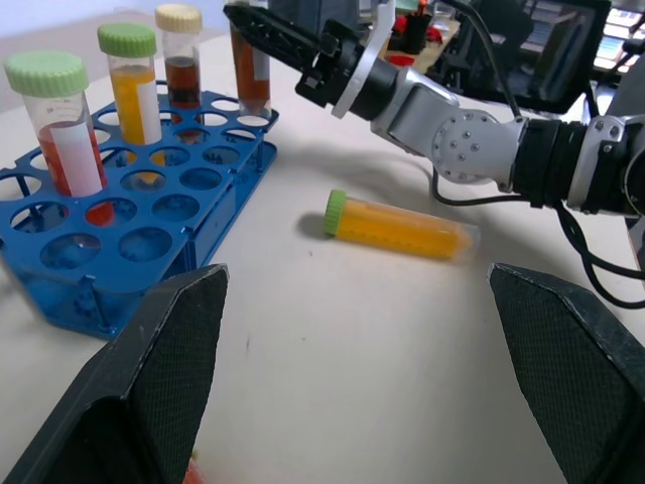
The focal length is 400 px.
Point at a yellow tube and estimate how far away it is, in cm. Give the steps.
Pixel: (355, 221)
Endpoints: (326, 211), (474, 250)
Apparent size = sqrt((474 - 326)^2 + (250 - 211)^2) = 153 px
Actual size ≈ 11.9 cm
Distance from the camera = focal length * actual size / apparent size = 400 * 11.9 / 153 = 31.1 cm
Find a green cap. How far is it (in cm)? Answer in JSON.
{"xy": [36, 73], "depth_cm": 18.9}
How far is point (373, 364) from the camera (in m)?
0.222
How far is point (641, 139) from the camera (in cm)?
24.3
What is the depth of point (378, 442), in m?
0.189
